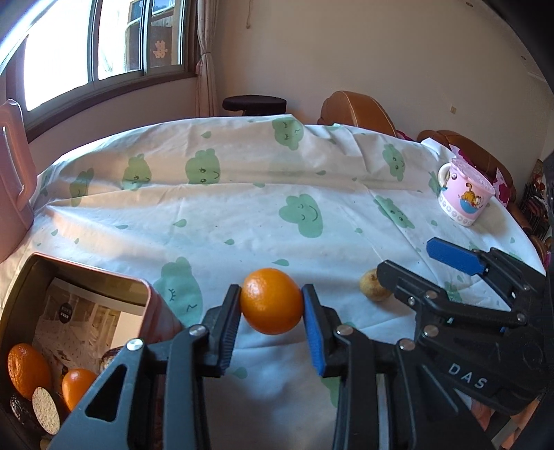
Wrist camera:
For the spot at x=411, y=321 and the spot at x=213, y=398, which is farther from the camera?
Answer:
spot at x=411, y=321
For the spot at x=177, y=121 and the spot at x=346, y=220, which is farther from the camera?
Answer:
spot at x=177, y=121
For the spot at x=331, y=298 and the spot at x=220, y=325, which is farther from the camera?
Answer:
spot at x=331, y=298
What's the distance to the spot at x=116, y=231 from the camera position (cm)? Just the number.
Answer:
17
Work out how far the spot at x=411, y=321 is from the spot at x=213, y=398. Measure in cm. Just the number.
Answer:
16
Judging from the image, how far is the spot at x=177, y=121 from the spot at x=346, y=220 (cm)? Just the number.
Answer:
26
